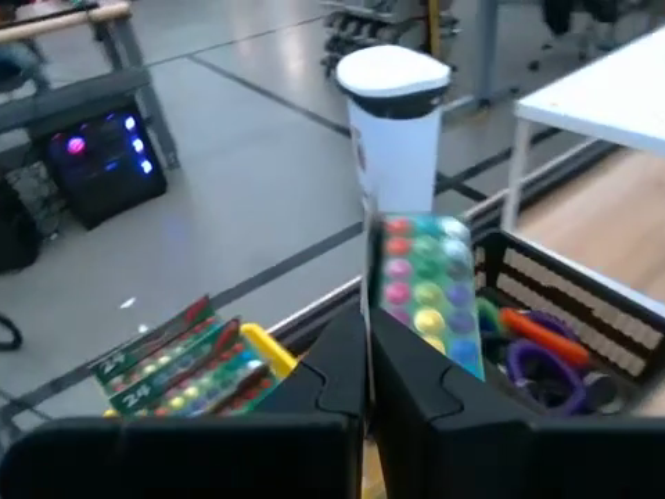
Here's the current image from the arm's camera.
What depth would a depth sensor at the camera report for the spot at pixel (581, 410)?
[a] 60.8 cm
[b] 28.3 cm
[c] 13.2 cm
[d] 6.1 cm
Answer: b
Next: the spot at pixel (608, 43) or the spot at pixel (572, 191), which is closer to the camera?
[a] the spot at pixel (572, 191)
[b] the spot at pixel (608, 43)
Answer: a
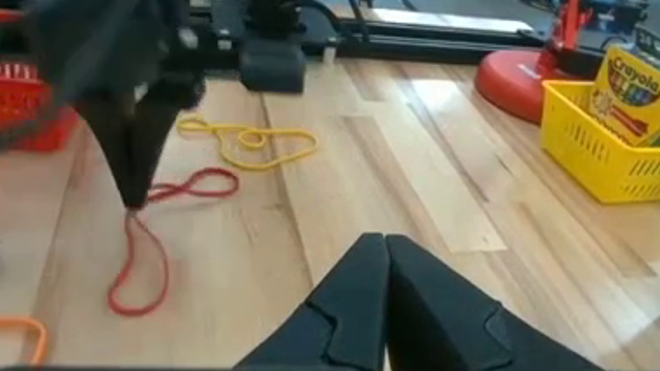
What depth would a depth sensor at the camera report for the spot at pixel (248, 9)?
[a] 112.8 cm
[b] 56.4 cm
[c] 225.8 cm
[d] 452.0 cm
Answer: b
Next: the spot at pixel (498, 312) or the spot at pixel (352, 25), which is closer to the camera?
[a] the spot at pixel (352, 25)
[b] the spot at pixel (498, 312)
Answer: b
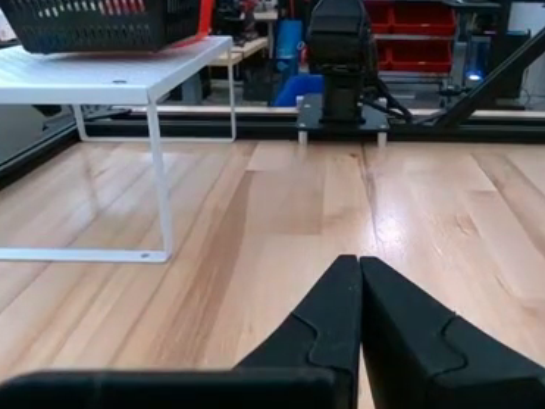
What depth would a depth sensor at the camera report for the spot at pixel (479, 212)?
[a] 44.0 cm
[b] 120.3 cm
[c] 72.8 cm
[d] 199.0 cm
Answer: a
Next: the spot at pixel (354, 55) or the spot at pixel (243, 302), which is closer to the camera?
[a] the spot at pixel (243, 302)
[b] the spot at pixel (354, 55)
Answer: a
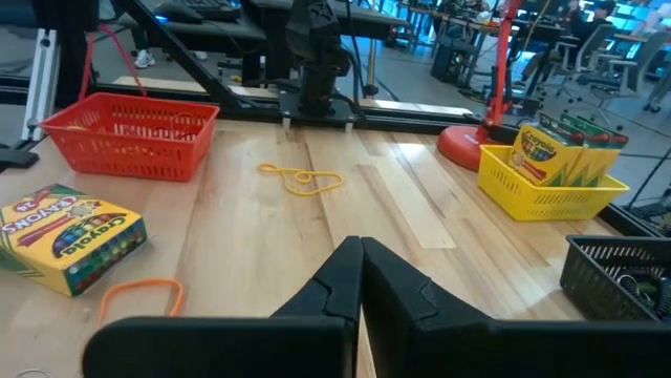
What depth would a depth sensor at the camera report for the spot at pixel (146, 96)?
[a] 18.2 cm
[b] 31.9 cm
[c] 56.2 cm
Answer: c
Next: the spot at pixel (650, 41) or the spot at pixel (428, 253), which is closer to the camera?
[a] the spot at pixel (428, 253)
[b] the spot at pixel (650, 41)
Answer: a
